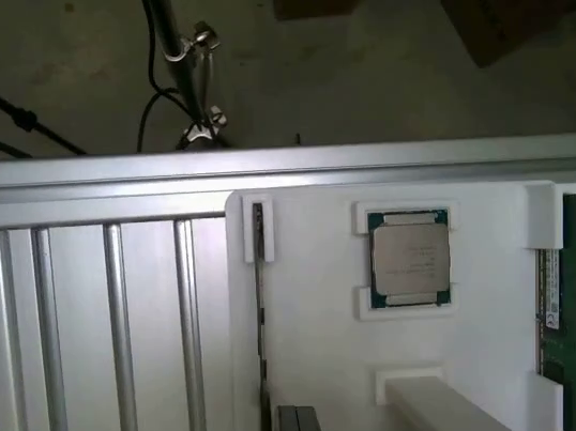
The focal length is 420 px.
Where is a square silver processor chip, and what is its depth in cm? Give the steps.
Pixel: (409, 251)
Endpoints: (411, 224), (411, 304)
Span in pixels = 304 − 224 = 80 px
Real span ≈ 4.4 cm
Distance = focal length × real span ÷ span in pixels = 420 × 4.4 ÷ 80 = 23.1 cm
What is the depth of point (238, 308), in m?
0.237
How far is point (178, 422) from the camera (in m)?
0.245
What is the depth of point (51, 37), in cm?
104.6
